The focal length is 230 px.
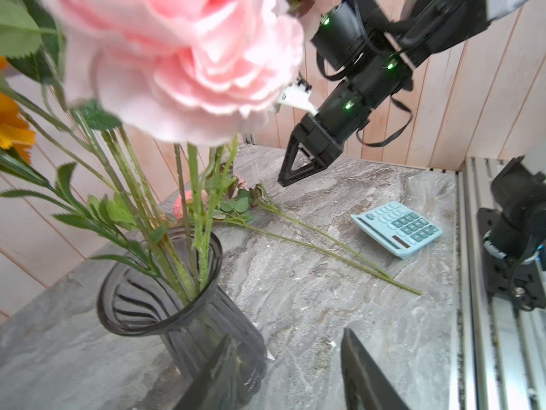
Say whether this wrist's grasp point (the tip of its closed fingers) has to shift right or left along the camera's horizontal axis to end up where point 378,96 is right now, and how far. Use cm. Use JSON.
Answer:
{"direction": "right", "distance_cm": 11.8}

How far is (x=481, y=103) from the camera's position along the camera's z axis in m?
0.516

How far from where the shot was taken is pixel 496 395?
0.809ft

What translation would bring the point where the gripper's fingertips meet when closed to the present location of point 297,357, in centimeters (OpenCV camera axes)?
(2.9, 14.8, 22.2)

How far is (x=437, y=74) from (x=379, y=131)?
178mm

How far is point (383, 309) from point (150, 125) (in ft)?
1.268

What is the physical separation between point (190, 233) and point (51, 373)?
38.2 cm

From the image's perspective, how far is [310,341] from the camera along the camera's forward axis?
1.074ft

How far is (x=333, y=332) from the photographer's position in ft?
1.081

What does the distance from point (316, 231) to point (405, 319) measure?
8.48 inches

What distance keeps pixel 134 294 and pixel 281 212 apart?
1.204 feet

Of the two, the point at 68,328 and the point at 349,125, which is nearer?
the point at 349,125

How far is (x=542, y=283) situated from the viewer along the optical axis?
321 mm

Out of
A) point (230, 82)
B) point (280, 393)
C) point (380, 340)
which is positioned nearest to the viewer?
point (230, 82)

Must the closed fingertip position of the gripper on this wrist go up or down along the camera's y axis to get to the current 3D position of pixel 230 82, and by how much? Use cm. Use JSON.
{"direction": "up", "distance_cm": 7.9}

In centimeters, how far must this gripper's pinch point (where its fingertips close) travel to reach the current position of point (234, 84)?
8.9

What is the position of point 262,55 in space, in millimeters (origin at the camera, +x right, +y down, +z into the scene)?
(-2, -35, 58)

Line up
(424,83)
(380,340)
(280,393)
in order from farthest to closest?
(424,83) → (380,340) → (280,393)

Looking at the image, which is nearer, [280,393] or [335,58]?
[335,58]

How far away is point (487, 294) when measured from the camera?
1.074 ft

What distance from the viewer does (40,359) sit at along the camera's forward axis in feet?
1.281

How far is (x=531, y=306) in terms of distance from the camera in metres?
0.299

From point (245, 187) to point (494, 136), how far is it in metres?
0.646

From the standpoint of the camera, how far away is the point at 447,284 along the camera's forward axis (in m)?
0.349

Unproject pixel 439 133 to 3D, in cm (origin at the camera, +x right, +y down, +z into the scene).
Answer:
(44.9, -18.0, 58.9)

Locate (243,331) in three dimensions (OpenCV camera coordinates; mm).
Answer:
(-33, 136, 262)

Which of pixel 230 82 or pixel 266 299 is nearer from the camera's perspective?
pixel 230 82
